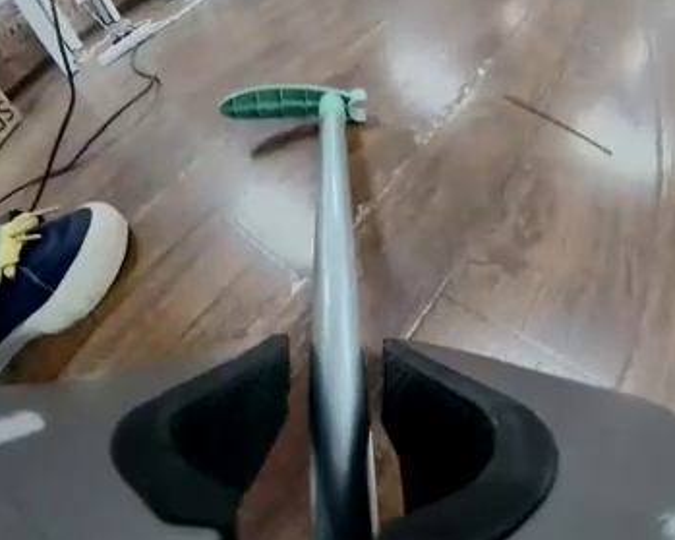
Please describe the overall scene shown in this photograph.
The view looks down on a brown, wood-patterned floor with bright reflections, with a gripper at the bottom and a pole with a green end piece extending away from it. A dark blue shoe with a white sole and yellow laces is at the left. Dark cables and some white objects are visible in the upper-left area.
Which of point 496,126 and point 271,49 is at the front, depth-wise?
point 496,126
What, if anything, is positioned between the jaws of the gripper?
A long, silvery-grey pole lies between the two black-padded jaws.
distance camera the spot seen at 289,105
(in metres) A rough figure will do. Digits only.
0.22
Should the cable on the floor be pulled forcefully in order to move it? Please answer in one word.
No
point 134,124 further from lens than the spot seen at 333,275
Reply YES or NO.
YES
